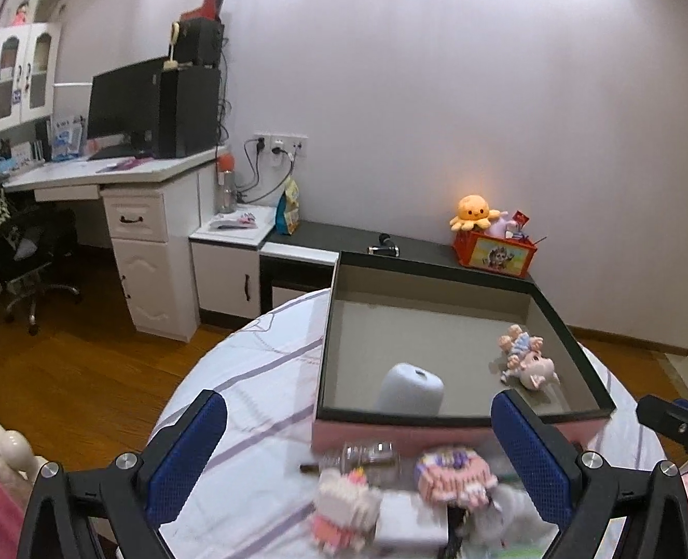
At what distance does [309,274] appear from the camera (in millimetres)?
1193

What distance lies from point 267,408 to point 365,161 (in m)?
1.23

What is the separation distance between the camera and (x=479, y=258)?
48.69 inches

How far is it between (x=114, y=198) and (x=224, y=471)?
1104 mm

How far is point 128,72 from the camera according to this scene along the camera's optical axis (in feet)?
3.23

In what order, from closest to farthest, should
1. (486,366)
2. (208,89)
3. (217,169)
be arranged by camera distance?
(486,366) → (208,89) → (217,169)

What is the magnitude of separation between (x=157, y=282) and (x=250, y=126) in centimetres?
77.0

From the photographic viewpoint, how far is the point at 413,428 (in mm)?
196

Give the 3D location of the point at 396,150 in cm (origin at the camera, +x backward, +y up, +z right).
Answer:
(-127.0, 54.8, 21.8)

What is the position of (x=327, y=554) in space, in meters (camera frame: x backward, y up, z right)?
(-0.146, -0.172, -0.012)

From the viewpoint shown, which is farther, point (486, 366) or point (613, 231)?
point (613, 231)

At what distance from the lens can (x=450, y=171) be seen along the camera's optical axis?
1281mm

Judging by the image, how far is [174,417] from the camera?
22.1cm

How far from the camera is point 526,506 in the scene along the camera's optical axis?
140mm

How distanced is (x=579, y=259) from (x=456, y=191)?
2.657 feet

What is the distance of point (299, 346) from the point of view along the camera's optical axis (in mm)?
317

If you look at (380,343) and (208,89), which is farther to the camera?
(208,89)

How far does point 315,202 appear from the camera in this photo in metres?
1.41

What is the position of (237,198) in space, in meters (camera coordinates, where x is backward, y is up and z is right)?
(-1.415, 0.386, -0.501)

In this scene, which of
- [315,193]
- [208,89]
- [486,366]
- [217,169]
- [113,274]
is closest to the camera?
[486,366]

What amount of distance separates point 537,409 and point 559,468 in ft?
0.88

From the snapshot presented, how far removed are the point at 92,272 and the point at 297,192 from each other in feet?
4.58

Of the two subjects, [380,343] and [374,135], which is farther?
[374,135]
